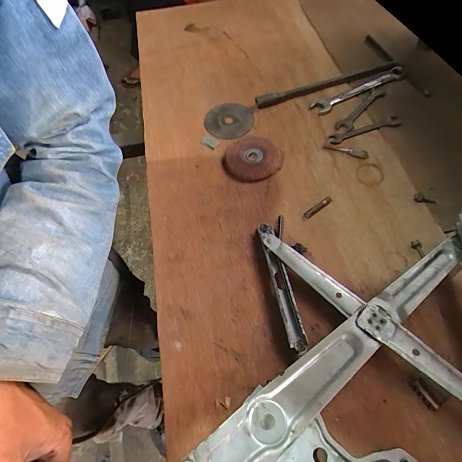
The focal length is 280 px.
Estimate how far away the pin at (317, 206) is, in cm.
39.7
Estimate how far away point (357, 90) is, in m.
0.480
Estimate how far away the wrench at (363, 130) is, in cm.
46.3
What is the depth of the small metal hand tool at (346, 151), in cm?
43.9
